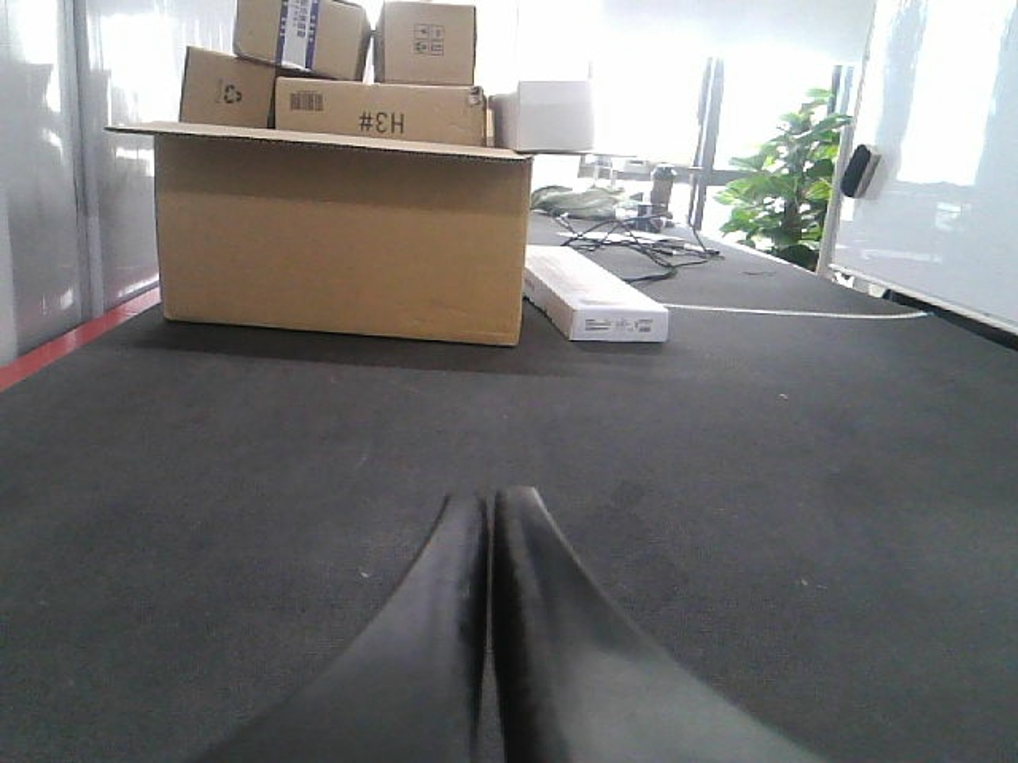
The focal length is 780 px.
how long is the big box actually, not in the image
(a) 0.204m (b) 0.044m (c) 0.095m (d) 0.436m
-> (d)
